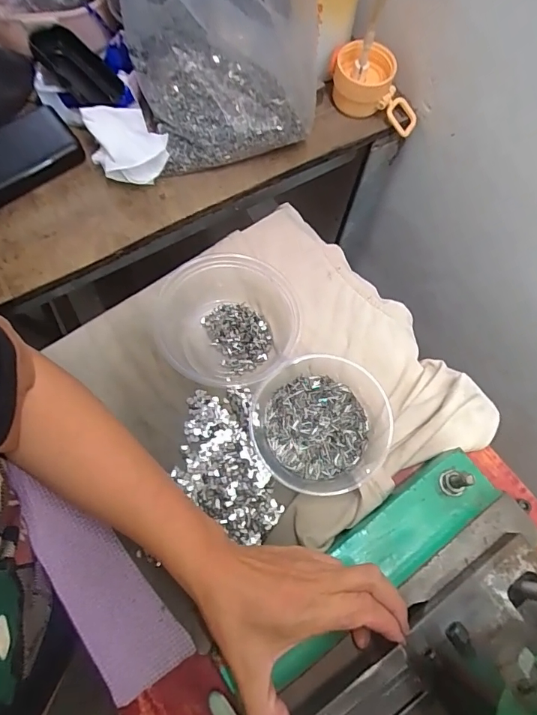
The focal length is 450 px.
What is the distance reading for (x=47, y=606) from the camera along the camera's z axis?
1.228ft

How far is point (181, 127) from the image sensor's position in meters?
0.468

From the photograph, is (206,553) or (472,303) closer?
(206,553)

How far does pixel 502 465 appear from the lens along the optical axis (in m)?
0.437

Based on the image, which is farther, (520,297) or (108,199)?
(520,297)

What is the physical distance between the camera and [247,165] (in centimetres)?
49.8

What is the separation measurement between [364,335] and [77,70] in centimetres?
45.9

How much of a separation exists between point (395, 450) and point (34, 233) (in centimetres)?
42.4

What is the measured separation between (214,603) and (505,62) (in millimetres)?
538

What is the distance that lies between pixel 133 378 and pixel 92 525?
139 millimetres

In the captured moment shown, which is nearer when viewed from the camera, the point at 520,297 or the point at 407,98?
the point at 407,98

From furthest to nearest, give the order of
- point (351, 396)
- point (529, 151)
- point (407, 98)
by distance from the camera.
1. point (407, 98)
2. point (529, 151)
3. point (351, 396)

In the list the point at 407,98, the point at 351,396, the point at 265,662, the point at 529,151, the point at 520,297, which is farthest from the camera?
the point at 520,297

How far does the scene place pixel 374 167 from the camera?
1.924 ft

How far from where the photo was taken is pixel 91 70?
53.1cm

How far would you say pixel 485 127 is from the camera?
1.609ft

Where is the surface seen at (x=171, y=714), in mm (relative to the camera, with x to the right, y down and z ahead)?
(-78, 287, 360)

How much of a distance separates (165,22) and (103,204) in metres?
0.194

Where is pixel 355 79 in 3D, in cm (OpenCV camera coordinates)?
(9.8, -31.2, 50.4)

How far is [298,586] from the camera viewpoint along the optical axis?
29.5 cm

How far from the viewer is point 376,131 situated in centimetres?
53.1

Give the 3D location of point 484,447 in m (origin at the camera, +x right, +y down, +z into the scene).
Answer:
(0.208, 0.087, 0.433)

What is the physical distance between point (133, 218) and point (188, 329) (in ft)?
0.428
